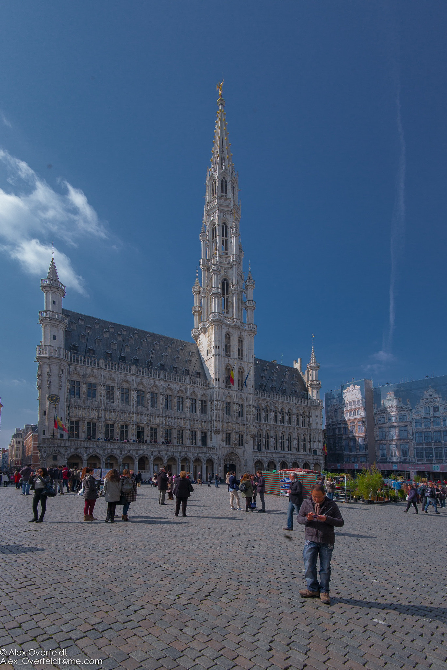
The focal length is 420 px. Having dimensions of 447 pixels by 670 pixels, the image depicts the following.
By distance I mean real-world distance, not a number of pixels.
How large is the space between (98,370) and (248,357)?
25.7 metres

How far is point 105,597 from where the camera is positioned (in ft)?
20.0

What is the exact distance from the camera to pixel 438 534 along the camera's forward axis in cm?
1458

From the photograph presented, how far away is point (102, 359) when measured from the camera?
52219 millimetres

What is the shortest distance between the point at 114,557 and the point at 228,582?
270 cm

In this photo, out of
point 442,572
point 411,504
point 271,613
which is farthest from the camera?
point 411,504

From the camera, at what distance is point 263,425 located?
71.3 metres

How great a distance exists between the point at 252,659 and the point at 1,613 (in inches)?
131

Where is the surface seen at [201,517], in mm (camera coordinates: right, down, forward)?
(-808, 6758, 15664)

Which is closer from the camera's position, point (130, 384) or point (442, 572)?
point (442, 572)

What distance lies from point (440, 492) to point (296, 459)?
48.4m

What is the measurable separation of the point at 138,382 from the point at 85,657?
170 feet

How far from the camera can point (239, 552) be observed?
950 cm

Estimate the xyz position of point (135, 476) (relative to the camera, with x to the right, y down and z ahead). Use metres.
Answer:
(-7.27, 11.59, 34.66)

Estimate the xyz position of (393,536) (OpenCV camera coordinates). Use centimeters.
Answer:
(535, 633, 1323)

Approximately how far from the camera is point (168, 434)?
57562 millimetres

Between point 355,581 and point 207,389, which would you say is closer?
point 355,581

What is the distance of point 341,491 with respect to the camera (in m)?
26.7

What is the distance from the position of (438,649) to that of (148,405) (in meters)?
52.6

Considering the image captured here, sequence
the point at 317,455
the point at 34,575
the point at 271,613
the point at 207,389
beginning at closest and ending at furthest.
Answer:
the point at 271,613, the point at 34,575, the point at 207,389, the point at 317,455

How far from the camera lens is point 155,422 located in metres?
56.0

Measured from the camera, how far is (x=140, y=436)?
54344 mm

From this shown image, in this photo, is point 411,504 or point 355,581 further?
point 411,504
